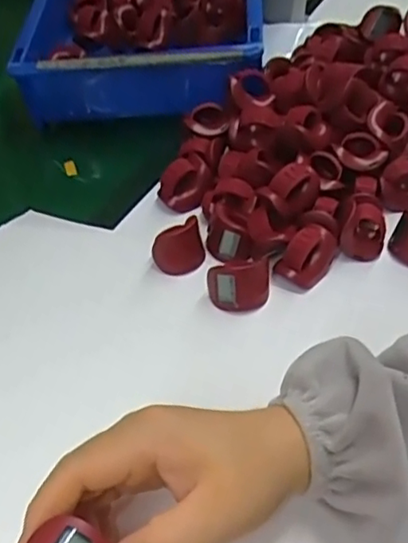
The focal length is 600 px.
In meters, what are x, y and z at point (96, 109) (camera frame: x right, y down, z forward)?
(-0.096, -0.140, 0.558)

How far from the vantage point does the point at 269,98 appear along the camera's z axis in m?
0.482

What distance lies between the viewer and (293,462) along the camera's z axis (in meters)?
0.255

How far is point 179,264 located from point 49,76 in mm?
226

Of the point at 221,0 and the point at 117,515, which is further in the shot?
the point at 221,0

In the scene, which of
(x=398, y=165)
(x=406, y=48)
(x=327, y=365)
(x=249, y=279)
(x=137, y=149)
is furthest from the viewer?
(x=137, y=149)

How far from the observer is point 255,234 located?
16.16 inches

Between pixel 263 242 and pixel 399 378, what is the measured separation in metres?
0.165

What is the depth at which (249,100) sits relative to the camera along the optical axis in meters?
0.475

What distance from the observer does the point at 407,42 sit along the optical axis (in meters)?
0.525

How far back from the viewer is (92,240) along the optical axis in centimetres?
44.3

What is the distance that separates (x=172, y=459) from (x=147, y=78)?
37.2 cm

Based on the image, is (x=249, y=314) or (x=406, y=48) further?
(x=406, y=48)

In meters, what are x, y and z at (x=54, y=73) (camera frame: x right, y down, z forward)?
(-0.126, -0.163, 0.532)

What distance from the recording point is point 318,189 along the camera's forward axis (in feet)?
1.407

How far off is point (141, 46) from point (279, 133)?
8.99 inches

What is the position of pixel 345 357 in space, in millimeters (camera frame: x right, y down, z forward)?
(68, 42, 289)

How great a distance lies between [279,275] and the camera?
413 mm

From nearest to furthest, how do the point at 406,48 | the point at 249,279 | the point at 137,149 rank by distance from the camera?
the point at 249,279, the point at 406,48, the point at 137,149

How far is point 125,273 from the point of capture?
423mm

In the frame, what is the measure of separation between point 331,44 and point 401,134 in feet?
0.407

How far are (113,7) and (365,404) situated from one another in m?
0.533

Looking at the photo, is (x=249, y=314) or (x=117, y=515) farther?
(x=249, y=314)
